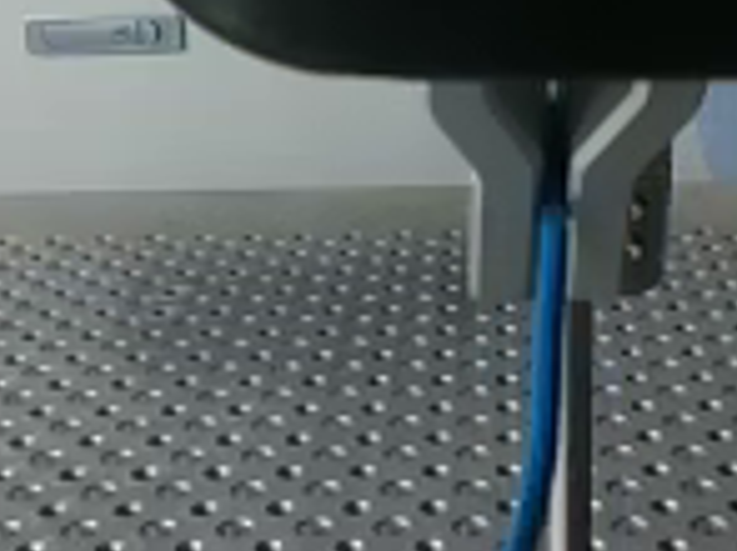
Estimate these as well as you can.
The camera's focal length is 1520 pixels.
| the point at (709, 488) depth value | 40.4 cm. |
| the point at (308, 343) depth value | 50.9 cm. |
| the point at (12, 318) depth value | 54.0 cm. |
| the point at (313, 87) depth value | 112.1 cm. |
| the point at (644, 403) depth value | 45.4 cm. |
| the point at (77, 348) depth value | 51.1 cm. |
